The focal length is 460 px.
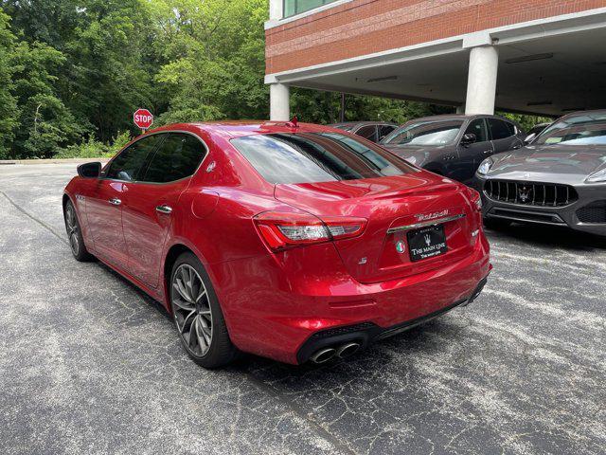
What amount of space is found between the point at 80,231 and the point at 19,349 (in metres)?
2.04

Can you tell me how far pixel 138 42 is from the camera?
42.1 metres

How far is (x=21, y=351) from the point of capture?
3.11 meters

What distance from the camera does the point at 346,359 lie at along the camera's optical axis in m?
2.99

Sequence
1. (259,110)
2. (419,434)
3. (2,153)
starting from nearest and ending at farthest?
1. (419,434)
2. (2,153)
3. (259,110)

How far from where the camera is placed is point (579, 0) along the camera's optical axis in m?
10.6

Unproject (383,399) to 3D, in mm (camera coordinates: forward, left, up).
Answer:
(2518, -442, -949)

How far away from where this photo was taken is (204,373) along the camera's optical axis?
110 inches

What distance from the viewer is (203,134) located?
3195mm

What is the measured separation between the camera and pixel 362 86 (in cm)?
2273

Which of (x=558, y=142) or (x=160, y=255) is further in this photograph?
(x=558, y=142)

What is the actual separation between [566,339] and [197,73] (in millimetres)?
35317

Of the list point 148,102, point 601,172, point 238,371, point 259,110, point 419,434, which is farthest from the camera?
point 148,102

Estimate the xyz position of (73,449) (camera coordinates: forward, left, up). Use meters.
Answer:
(2.14, 1.08, -1.04)

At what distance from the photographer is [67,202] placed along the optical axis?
5387 millimetres

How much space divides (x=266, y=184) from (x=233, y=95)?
3284 centimetres

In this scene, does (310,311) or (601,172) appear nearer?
(310,311)

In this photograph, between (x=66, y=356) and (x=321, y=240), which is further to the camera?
(x=66, y=356)

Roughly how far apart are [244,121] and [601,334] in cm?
307

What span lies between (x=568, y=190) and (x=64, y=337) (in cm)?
535

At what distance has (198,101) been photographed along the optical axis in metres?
34.4

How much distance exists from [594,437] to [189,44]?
37.8 m

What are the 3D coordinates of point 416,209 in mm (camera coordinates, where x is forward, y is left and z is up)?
(2533, -629, 103)
